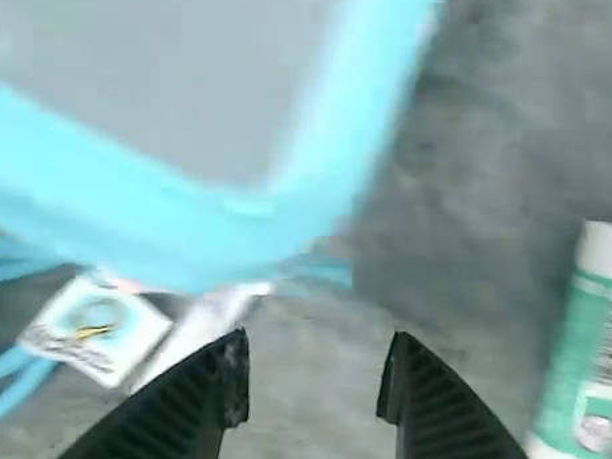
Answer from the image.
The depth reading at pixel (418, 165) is 6.2 inches.
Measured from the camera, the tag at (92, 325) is 6.2 inches away.
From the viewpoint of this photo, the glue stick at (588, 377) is 5.9 inches away.
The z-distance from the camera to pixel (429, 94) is 6.0 inches.
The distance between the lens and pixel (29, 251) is 6.2 inches.
